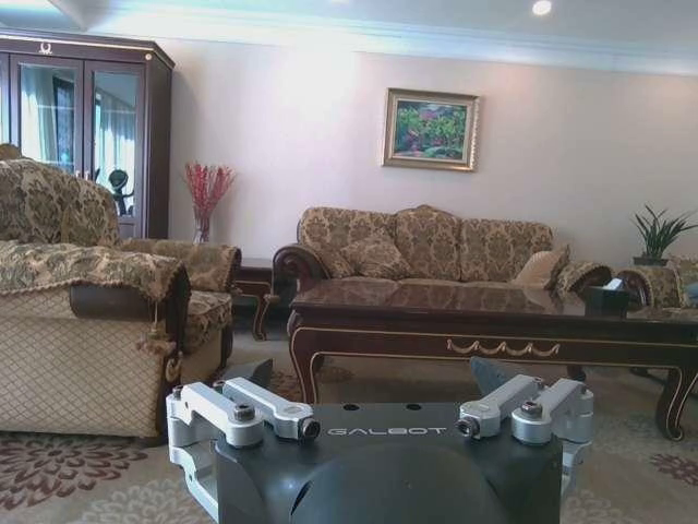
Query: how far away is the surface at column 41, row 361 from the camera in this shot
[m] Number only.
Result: 1.42
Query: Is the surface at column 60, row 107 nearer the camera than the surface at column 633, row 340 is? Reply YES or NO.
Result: NO
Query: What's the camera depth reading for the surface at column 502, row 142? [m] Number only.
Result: 3.71
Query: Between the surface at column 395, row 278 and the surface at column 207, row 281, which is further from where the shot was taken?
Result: surface at column 395, row 278
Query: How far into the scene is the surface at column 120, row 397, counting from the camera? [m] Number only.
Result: 1.43
